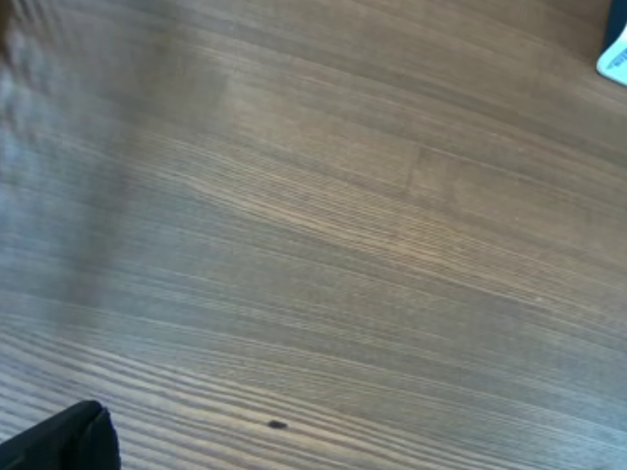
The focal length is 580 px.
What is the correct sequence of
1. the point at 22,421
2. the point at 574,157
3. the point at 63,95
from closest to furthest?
1. the point at 22,421
2. the point at 63,95
3. the point at 574,157

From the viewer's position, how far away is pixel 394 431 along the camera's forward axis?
431 mm

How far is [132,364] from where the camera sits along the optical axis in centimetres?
41.8

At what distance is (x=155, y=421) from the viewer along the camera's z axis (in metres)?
0.41

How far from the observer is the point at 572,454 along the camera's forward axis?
0.45 metres

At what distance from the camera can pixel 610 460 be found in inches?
17.62

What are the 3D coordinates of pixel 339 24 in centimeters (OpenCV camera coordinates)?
(2.3, -17.8, 48.7)

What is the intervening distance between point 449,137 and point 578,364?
8.67 inches

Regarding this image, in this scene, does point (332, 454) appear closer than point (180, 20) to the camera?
Yes

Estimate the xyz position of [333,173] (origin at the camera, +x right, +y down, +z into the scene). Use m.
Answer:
(0.017, -0.049, 0.462)

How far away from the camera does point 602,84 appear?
51.4 centimetres

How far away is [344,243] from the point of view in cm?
45.2

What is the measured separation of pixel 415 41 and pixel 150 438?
373mm

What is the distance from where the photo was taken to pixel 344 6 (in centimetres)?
49.0

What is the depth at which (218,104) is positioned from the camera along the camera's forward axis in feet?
1.51

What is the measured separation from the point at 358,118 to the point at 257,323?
182 millimetres

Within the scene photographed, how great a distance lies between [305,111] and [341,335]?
0.18 metres

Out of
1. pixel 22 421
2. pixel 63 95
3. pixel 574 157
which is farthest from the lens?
pixel 574 157

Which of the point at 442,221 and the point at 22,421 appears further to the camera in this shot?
the point at 442,221

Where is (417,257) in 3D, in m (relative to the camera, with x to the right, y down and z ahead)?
(0.084, 0.018, 0.458)

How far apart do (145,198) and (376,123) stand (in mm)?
187

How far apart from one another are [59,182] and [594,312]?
1.413 feet

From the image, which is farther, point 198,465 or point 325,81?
point 325,81
